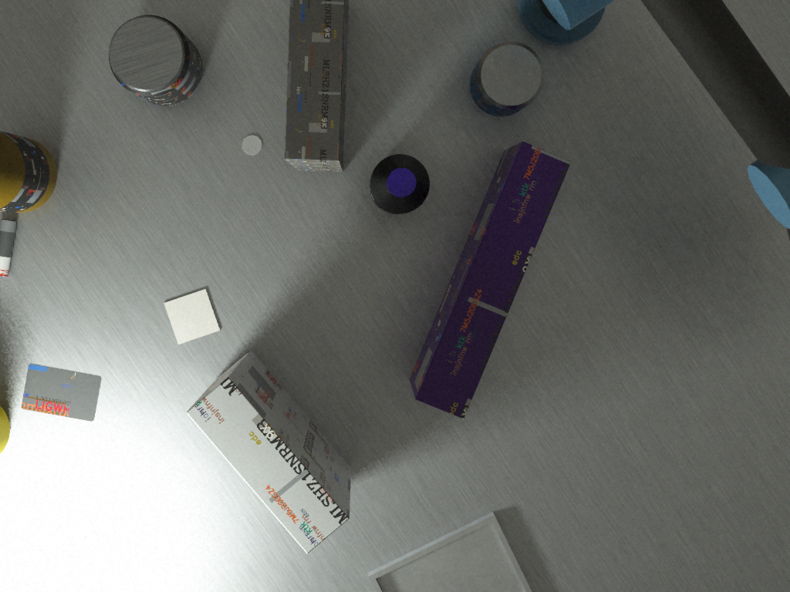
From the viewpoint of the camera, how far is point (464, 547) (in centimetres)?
165.1

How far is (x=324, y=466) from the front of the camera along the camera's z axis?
1469 mm

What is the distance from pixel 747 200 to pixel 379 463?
0.534 metres

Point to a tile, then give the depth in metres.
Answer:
[191, 316], 1.628 metres

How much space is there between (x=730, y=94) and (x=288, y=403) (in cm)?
60.9

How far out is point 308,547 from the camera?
136.4 centimetres

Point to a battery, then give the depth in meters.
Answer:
(6, 244), 1.604 meters

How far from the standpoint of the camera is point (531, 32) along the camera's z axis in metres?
1.613

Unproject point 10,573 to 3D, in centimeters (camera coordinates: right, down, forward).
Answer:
(-45.3, 32.7, 164.2)

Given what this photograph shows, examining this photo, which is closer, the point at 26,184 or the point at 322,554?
the point at 26,184

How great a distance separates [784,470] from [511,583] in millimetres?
352

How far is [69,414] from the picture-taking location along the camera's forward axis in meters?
1.633

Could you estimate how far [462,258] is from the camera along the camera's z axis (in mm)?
1591

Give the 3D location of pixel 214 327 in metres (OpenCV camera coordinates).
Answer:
(-0.211, 0.037, 1.629)

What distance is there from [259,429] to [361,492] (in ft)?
1.056

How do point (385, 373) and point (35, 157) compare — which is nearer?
point (35, 157)

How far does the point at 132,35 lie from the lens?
4.811 feet

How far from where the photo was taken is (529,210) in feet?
4.755

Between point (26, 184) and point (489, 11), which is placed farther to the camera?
point (489, 11)
